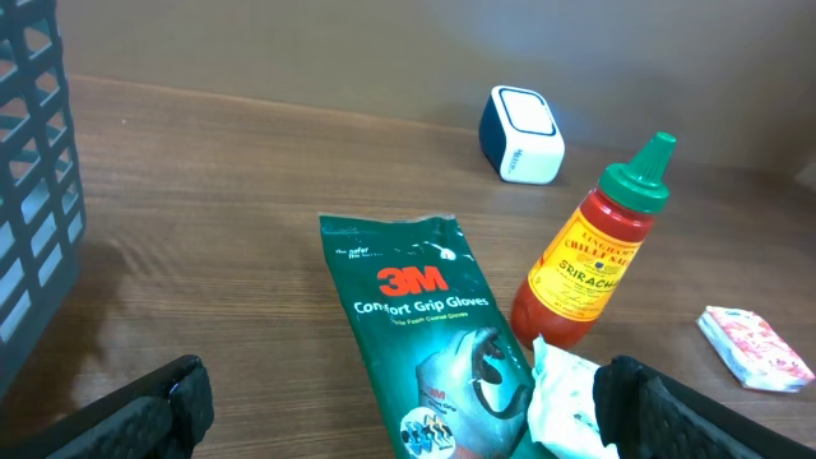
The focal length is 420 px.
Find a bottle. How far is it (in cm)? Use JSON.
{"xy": [568, 287], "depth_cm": 30.0}
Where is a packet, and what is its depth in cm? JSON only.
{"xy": [443, 357], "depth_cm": 28.2}
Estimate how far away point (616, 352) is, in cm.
35.3
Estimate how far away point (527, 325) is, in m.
0.329
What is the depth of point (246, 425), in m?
0.239
